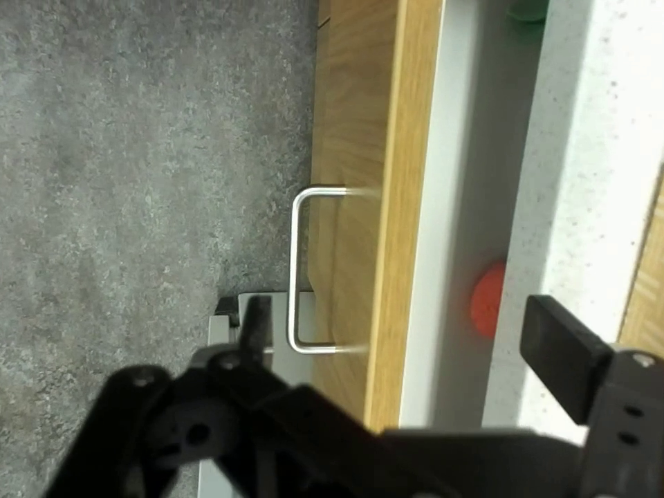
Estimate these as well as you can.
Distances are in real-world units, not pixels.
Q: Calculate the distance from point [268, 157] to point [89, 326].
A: Roughly 0.538 m
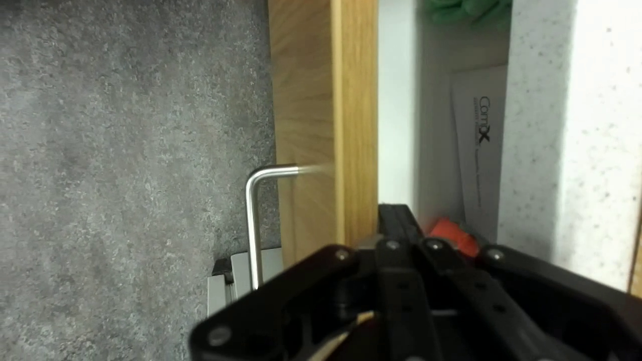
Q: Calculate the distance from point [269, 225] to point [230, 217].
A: Roughly 0.108 m
